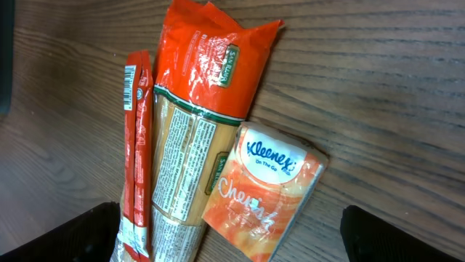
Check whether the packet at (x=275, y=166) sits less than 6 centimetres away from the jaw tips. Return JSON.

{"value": true}

